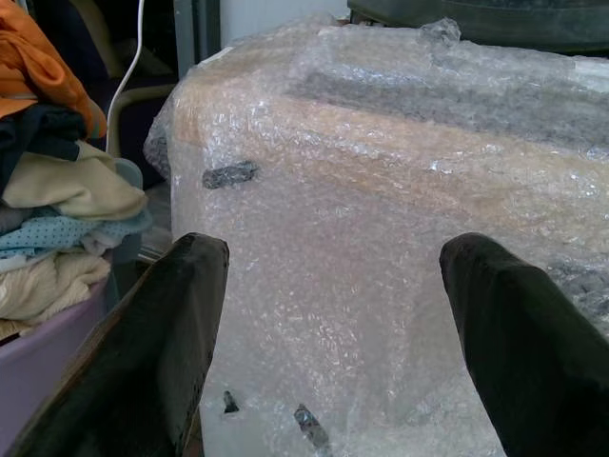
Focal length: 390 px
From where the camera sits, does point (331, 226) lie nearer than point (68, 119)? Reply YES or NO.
YES
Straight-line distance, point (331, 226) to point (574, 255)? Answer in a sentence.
My estimate is 159 mm.
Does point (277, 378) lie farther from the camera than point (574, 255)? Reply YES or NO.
YES
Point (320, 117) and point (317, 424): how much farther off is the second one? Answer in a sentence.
The gap is 53 mm.
